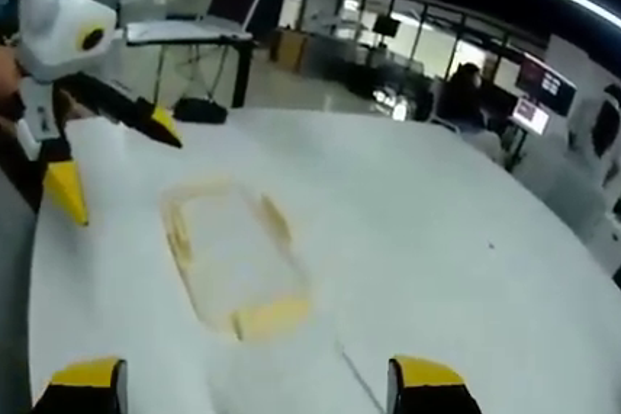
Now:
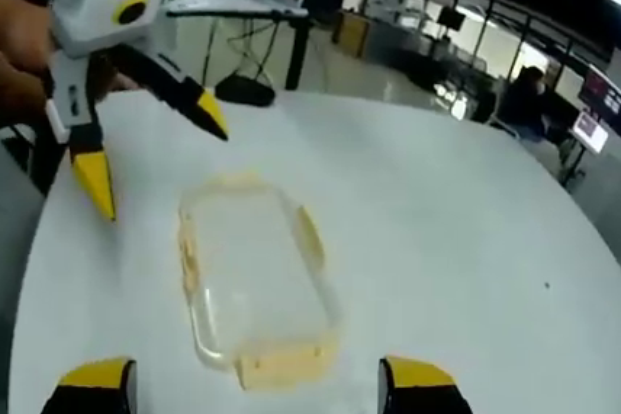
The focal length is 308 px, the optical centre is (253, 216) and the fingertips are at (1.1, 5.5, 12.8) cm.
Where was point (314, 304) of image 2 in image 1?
[289, 278]
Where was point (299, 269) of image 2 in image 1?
[273, 251]
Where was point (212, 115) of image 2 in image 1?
[165, 126]
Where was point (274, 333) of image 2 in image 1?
[259, 302]
